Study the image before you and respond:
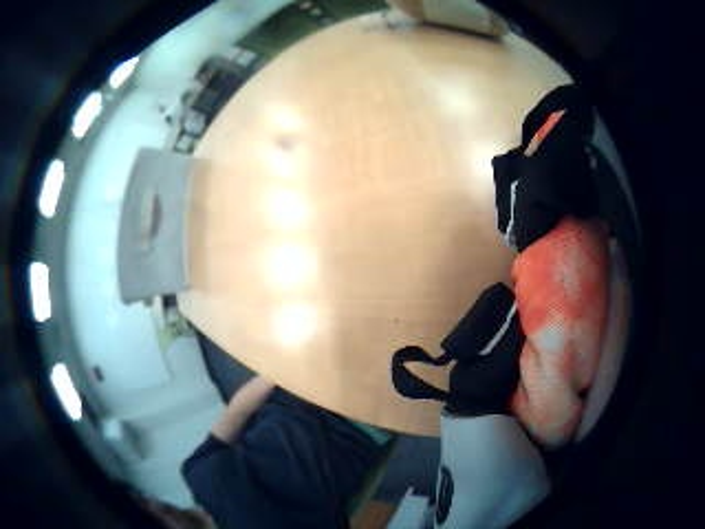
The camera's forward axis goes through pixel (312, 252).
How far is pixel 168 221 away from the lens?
0.284 m

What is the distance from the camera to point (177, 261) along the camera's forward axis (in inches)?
11.42

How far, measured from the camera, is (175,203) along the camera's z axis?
296 millimetres

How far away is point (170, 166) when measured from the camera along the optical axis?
0.931 feet
